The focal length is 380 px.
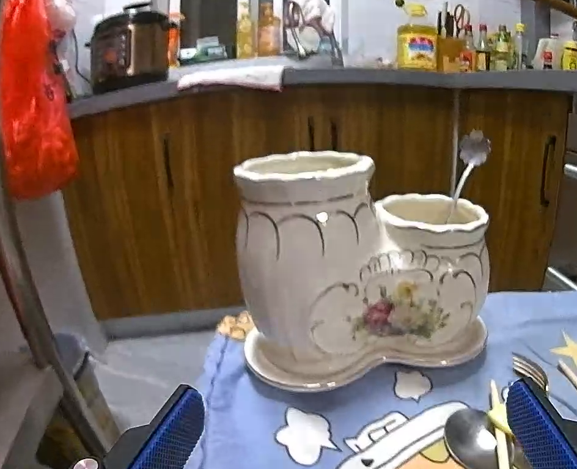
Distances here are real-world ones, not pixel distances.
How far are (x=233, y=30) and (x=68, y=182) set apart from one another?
1.059m

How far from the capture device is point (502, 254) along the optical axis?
0.842 meters

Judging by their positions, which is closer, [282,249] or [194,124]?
[282,249]

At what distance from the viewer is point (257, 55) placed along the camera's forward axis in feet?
4.859

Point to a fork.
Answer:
(531, 370)

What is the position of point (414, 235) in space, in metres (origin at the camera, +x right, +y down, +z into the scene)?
(0.075, 0.000, 0.218)

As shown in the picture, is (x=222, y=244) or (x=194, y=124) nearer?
(x=194, y=124)

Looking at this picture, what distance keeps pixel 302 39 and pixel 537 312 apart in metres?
1.270

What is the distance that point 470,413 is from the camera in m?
0.198

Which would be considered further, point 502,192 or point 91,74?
point 91,74

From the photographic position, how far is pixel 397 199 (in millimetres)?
277

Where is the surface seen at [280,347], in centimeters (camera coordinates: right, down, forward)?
(-0.6, 7.3, 23.8)

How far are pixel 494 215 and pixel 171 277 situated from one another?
0.959 meters

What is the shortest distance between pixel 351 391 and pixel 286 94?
892 mm

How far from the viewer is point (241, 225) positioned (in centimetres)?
22.6

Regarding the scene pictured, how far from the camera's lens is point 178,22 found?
147.7 centimetres

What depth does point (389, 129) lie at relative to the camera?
1035 millimetres

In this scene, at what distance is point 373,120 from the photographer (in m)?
1.024

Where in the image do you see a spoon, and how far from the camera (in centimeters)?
(470, 440), 17.9 centimeters
